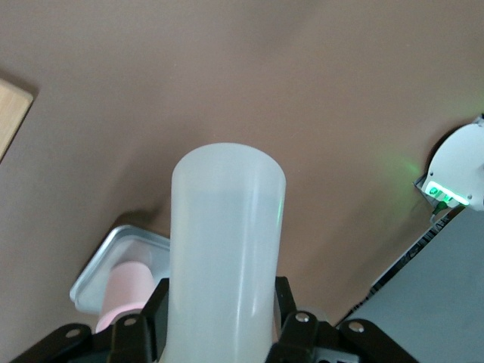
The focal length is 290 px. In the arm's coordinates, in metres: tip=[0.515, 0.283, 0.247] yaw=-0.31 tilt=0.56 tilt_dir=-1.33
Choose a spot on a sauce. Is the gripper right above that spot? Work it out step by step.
Sauce: at (226, 256)
Where the gripper would land: (169, 125)
Error right in the image ≈ -0.003 m
Error up in the image ≈ 0.048 m (as if seen from straight overhead; perspective puts the point's pixel below the landing spot)
Image right, in the arm's axes = (cos(yaw), sin(yaw)) = (cos(-0.31), sin(-0.31)) = (0.952, -0.305)
Image up, in the arm's axes = (-sin(yaw), cos(yaw)) = (0.305, 0.952)
Move = error right * image right + error up * image up = -0.003 * (0.952, -0.305) + 0.048 * (0.305, 0.952) = (0.012, 0.047) m
Target = tip + move = (0.515, 0.283) + (0.012, 0.047) = (0.527, 0.330) m
Length of the move = sqrt(0.012^2 + 0.047^2) = 0.049 m
Lined up (within 0.02 m)? 0.049 >= 0.02, so no
